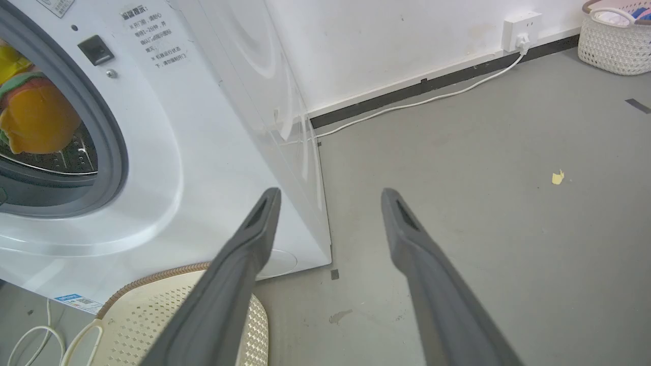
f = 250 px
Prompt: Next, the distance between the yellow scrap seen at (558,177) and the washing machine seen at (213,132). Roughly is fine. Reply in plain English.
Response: The distance separating the yellow scrap seen at (558,177) and the washing machine seen at (213,132) is roughly 0.67 m.

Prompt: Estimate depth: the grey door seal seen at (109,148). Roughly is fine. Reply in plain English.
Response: The distance from the camera to the grey door seal seen at (109,148) is 0.29 m.

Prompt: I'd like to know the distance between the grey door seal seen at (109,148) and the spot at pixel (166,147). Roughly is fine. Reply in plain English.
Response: The grey door seal seen at (109,148) and the spot at pixel (166,147) are 0.07 m apart.

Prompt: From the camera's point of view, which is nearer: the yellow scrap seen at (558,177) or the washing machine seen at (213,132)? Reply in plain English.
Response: Of the yellow scrap seen at (558,177) and the washing machine seen at (213,132), the lower depth value goes to the washing machine.

